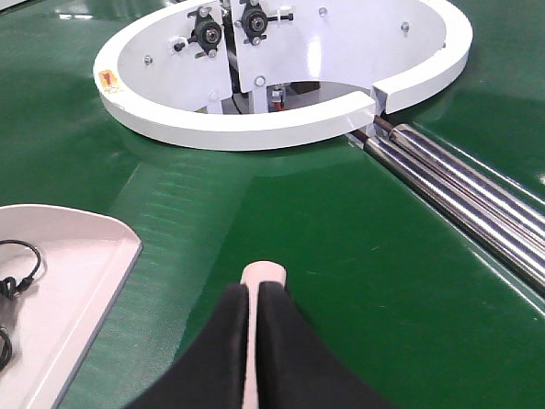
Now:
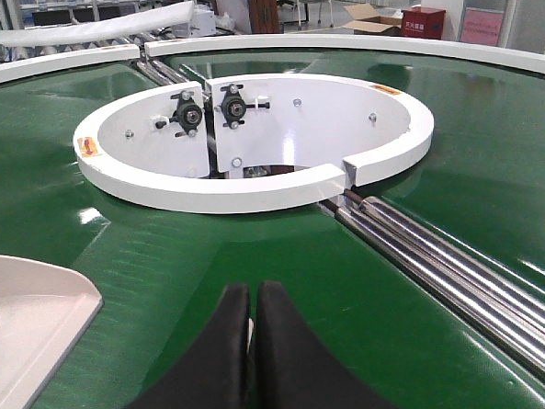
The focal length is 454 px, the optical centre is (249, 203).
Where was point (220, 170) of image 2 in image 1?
[242, 90]
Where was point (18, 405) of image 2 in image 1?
[78, 346]
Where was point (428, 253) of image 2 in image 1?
[460, 185]
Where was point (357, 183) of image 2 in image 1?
[388, 110]
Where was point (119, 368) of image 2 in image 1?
[163, 309]
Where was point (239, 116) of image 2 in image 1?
[260, 31]
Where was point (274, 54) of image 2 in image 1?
out of view
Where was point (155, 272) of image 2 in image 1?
[189, 214]
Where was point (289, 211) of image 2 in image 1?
[318, 144]
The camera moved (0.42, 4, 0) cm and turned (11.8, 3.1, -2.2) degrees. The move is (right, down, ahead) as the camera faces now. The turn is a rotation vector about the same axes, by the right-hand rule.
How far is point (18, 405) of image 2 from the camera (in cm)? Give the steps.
In image 1: (78, 346)
Lens distortion: small
Without the rotation = (78, 346) rotated by (-11.8, -3.1, 2.2) degrees = (24, 454)
Disparity in y = 454 - 405 = 49 px
Pixels from centre = 454 - 203 = 251 px
Depth = (focal length × move down - pixels from centre × move ahead) / disparity = (454 × 4 - 251 × 0) / 49 = (1816 - 0) / 49 = 1816 / 49 = 37.1 cm
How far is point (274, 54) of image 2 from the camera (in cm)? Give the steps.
In image 1: out of view, so can't triangulate
Estimated depth ≈ 150.6 cm
